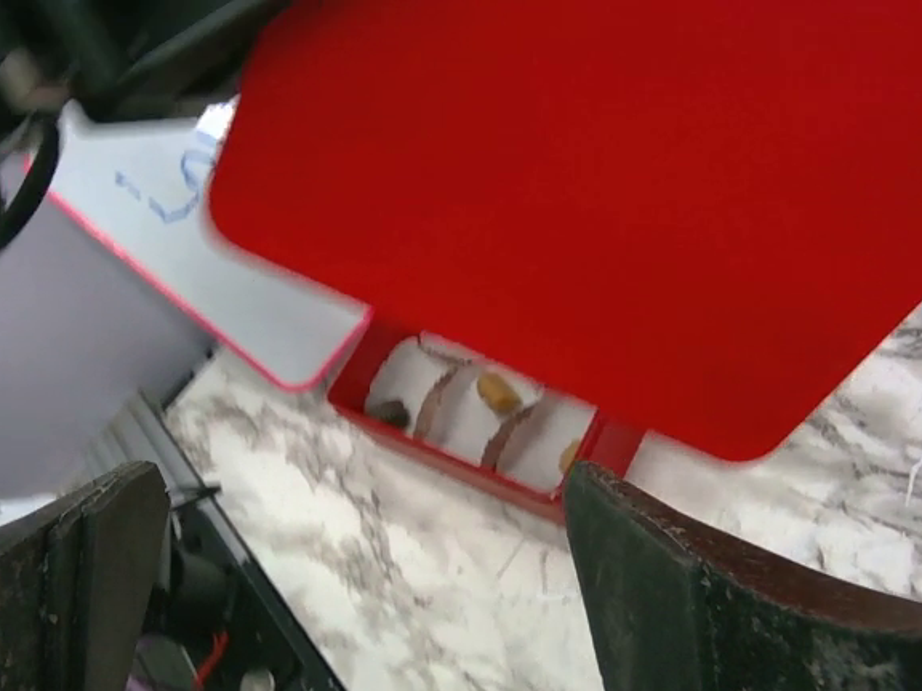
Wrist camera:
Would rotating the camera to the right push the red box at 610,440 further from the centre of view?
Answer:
no
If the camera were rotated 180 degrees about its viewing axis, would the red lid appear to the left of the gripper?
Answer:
yes
